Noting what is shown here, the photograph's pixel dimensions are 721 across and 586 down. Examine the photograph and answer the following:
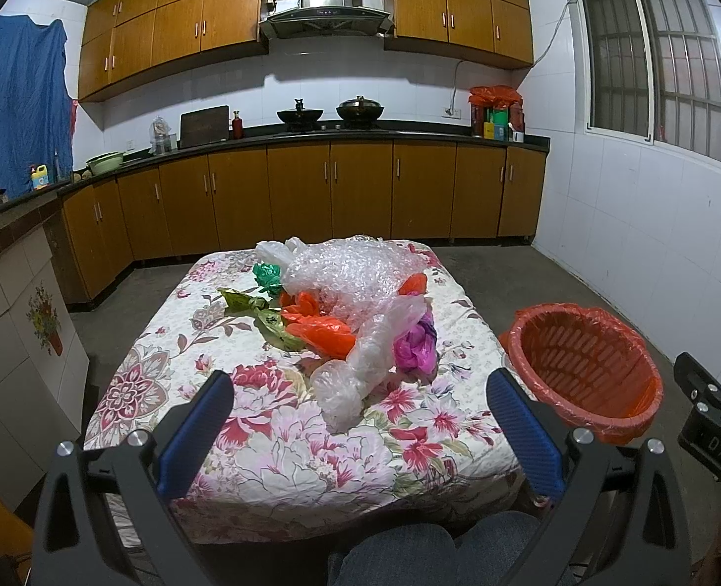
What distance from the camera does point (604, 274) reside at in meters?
1.387

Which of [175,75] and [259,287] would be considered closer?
[259,287]

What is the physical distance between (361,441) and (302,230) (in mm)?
1720

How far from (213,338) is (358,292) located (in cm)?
22.4

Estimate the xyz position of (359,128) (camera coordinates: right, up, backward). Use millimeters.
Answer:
(-6, 1097, -1824)

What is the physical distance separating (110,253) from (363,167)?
174.3cm

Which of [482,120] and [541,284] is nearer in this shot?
[541,284]

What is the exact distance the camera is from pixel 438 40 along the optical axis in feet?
4.836

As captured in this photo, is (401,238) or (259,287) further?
(401,238)

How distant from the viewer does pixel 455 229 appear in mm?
1983

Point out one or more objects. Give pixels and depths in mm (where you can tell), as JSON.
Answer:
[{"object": "purple bag", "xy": [416, 350], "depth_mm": 341}, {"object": "larger clear plastic sheet", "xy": [354, 273]}, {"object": "floral tablecloth", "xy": [275, 441], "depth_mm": 265}]

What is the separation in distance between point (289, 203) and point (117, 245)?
4.093 ft

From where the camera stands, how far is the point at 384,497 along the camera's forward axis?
0.230 m

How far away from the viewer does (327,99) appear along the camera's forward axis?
1.930 m

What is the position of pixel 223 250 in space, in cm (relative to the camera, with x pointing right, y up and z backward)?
(-90.1, 27.5, -184.7)

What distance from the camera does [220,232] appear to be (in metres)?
1.789

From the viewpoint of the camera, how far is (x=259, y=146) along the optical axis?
1572 millimetres

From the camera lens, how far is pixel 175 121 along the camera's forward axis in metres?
1.808
